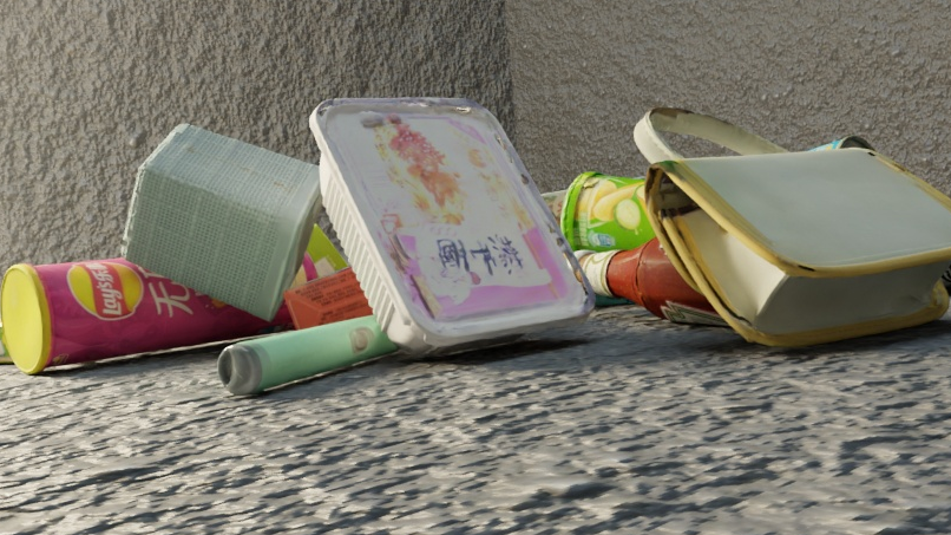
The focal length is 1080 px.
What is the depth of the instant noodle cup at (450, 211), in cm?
65.3
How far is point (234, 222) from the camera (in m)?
0.695
